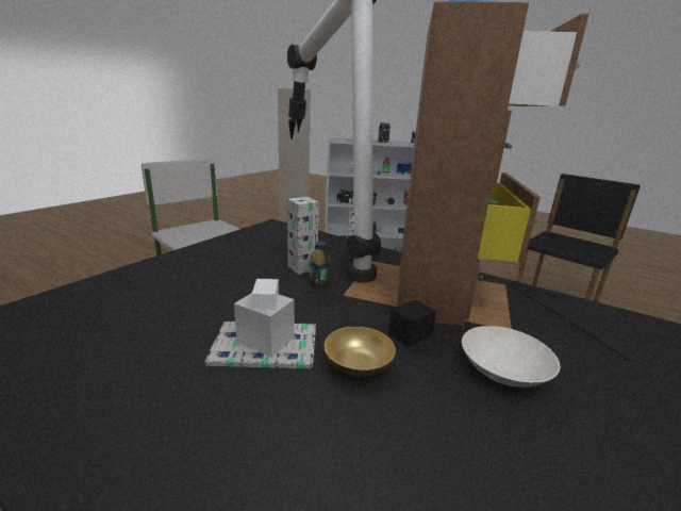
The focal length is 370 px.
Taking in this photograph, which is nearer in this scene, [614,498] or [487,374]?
[614,498]

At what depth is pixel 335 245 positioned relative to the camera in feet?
4.58

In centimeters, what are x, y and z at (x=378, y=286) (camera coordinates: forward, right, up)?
(109.1, 11.0, -9.2)

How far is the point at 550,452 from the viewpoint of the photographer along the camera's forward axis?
0.59 meters

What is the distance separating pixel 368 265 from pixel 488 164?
46.3 centimetres

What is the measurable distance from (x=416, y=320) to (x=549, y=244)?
73.88 inches

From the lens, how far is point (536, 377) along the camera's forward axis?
0.74m

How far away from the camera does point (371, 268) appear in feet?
3.69

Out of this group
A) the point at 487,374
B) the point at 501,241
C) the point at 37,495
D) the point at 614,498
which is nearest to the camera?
the point at 37,495

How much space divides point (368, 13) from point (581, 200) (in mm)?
2051

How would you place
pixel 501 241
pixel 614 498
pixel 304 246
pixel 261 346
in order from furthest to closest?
pixel 304 246
pixel 501 241
pixel 261 346
pixel 614 498

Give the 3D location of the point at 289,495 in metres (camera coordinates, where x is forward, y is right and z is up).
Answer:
(0.503, -0.068, -0.323)

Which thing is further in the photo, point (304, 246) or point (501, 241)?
point (304, 246)

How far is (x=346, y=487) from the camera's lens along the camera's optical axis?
0.52 metres

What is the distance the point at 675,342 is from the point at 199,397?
1.08m

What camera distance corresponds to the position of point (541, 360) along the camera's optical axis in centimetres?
76.7

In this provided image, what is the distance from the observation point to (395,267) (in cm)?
122.6

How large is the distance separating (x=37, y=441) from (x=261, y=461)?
1.116 feet

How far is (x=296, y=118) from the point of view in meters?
1.32

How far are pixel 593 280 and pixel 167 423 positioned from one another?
7.330 feet

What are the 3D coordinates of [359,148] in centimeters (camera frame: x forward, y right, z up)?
(101.6, 5.1, 29.1)

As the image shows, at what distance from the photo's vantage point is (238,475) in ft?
1.73
